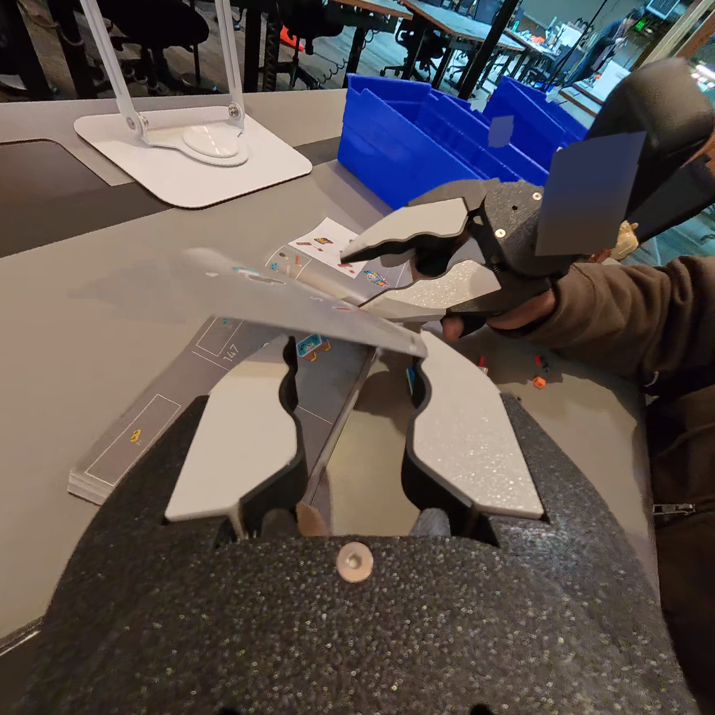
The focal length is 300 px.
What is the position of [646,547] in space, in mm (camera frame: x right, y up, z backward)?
(264, -174, -275)

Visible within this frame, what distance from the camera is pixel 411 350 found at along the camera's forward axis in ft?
0.365

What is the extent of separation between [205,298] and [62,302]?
9.2 centimetres

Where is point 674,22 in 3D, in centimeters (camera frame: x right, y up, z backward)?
(431.2, 456.6, -408.4)

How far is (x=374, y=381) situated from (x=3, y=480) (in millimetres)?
235

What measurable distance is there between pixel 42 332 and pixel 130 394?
2.87 inches

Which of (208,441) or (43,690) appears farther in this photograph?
(208,441)

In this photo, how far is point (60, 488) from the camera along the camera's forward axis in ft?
0.535

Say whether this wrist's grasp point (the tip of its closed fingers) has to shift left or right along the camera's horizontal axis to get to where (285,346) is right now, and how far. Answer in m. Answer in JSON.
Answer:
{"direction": "left", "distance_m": 0.026}

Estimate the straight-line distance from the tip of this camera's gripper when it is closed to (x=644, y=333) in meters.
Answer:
0.350

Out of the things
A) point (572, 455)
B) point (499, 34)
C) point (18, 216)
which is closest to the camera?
point (18, 216)

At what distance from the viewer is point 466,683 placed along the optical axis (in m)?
0.038

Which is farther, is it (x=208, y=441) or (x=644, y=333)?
(x=644, y=333)

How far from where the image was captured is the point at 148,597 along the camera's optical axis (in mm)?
46

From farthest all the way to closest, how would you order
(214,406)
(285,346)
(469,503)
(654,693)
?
1. (285,346)
2. (214,406)
3. (469,503)
4. (654,693)

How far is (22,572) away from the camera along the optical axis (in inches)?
5.62

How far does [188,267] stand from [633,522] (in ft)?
1.565

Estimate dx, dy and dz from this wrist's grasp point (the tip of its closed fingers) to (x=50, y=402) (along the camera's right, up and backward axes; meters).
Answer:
(-0.185, -0.036, -0.038)

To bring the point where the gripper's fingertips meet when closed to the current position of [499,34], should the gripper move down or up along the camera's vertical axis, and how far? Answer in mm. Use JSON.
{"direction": "up", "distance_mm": 1253}

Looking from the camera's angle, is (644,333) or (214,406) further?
(644,333)

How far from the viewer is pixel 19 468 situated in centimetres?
16.2

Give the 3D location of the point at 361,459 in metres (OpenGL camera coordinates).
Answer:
(0.003, -0.078, -0.229)

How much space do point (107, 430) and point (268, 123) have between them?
49.3 centimetres

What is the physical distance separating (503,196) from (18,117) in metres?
0.458

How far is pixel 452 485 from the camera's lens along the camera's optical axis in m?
0.066

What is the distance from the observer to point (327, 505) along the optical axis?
20.4 centimetres

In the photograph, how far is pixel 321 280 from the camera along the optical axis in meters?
0.274
